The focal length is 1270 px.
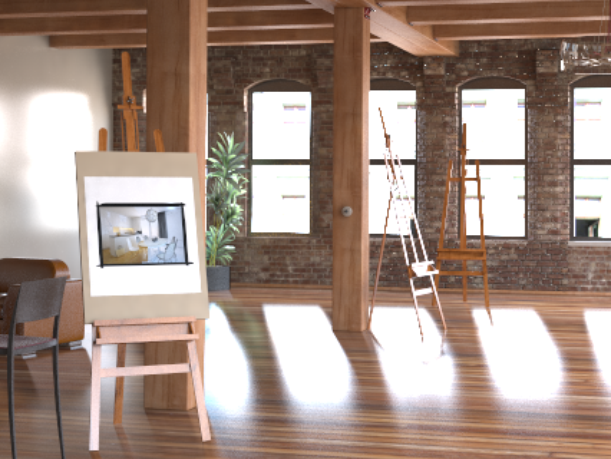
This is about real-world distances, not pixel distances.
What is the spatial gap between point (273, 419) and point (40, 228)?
912 centimetres

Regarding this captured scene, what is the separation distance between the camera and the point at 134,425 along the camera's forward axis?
291 inches

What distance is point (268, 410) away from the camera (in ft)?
25.8

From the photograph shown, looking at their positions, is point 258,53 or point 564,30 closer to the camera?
point 564,30

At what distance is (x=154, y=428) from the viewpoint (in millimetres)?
7310

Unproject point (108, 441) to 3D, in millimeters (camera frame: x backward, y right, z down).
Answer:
(-6950, -1059, 1135)

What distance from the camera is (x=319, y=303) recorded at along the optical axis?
49.2 feet

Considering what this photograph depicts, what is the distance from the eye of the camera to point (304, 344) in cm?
1109

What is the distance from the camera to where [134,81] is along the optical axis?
17.9 meters

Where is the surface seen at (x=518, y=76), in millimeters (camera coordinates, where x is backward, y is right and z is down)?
(-16322, 2764, -1981)

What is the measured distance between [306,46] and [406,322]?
18.0ft

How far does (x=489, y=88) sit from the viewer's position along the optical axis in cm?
1666

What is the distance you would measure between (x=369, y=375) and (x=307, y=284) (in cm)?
796

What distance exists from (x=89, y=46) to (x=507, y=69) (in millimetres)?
5359

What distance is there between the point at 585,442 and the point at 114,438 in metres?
2.56

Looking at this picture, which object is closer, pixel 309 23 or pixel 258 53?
pixel 309 23

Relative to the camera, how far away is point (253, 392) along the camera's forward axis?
337 inches

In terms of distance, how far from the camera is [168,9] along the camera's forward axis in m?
7.82

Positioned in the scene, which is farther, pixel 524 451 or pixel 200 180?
pixel 200 180

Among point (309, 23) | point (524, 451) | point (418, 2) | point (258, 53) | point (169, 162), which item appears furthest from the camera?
point (258, 53)

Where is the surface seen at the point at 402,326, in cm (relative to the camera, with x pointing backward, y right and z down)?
(-1256, 96, 95)

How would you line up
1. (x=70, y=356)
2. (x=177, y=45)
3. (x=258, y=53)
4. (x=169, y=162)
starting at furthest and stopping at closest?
(x=258, y=53) → (x=70, y=356) → (x=177, y=45) → (x=169, y=162)

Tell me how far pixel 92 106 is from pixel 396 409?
34.4 ft
